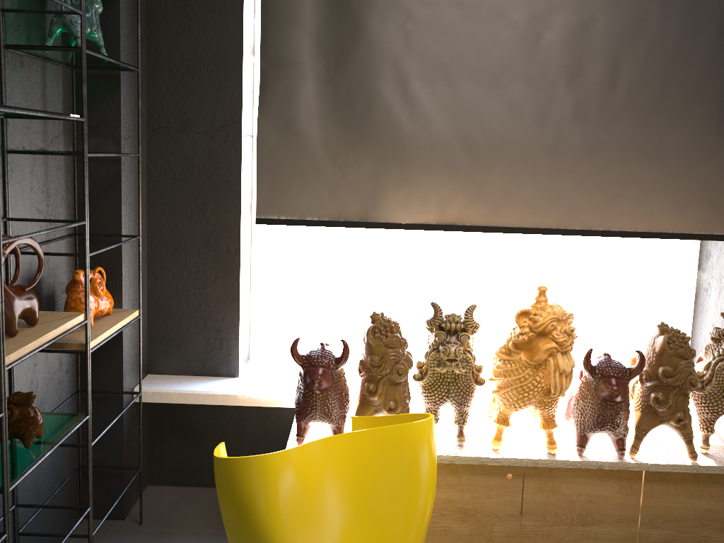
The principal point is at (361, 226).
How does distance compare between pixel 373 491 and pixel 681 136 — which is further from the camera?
pixel 681 136

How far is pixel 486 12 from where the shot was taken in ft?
9.15

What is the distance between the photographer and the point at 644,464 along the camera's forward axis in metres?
2.34

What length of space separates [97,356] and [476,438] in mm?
1621

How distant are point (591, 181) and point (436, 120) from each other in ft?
2.51

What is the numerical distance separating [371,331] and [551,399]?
70 centimetres

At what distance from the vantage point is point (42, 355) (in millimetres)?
2352

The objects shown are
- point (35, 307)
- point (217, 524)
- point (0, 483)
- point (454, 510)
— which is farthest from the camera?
point (217, 524)

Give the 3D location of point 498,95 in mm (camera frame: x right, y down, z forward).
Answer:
(620, -594, 2832)

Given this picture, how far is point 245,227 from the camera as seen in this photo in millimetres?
3020

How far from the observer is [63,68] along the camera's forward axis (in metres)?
2.44

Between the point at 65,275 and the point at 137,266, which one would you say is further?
the point at 137,266

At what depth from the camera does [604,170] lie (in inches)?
113

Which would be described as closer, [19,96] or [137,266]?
[19,96]

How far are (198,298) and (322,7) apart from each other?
145 cm

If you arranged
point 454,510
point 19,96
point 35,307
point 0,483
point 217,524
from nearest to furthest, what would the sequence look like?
point 0,483 → point 35,307 → point 19,96 → point 454,510 → point 217,524

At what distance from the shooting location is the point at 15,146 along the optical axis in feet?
6.98

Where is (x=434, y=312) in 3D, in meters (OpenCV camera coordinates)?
(0.27, 0.32, 2.30)

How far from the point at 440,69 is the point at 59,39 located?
1.57m

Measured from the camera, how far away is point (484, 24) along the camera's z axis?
110 inches

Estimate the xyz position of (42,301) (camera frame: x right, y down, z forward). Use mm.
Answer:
(-1196, 282, 2342)

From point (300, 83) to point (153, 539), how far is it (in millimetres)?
2064

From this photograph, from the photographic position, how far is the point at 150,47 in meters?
2.82
